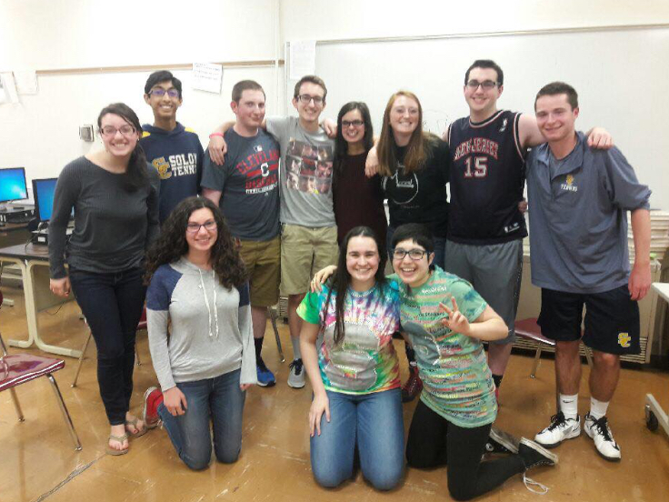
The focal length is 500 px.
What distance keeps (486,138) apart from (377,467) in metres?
1.45

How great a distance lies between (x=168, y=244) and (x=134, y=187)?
330mm

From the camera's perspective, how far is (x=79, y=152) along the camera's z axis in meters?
4.87

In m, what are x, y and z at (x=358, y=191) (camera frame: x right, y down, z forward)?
(0.12, -0.30, 2.58)

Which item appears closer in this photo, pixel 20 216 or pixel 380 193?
pixel 380 193

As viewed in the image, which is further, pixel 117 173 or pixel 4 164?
pixel 4 164

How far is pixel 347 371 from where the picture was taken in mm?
2048

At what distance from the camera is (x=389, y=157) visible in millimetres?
2358

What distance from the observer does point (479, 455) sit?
188 centimetres

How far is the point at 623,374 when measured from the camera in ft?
9.95

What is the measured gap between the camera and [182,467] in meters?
2.12

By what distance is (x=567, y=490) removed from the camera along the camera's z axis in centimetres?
198

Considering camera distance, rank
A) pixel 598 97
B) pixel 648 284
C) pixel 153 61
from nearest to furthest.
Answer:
pixel 648 284 < pixel 598 97 < pixel 153 61

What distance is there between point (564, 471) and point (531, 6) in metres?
2.73

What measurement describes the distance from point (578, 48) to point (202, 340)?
9.38 ft

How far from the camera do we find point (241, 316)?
220 centimetres

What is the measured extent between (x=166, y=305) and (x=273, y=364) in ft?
4.29

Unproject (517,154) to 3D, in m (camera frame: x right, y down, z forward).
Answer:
(0.80, -0.42, 2.21)

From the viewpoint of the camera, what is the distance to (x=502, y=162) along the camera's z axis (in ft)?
7.24

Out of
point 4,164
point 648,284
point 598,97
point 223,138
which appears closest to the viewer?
point 648,284

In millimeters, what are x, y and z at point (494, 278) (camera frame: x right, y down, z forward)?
(722, 125, 2288)

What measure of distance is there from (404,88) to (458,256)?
1.69 metres
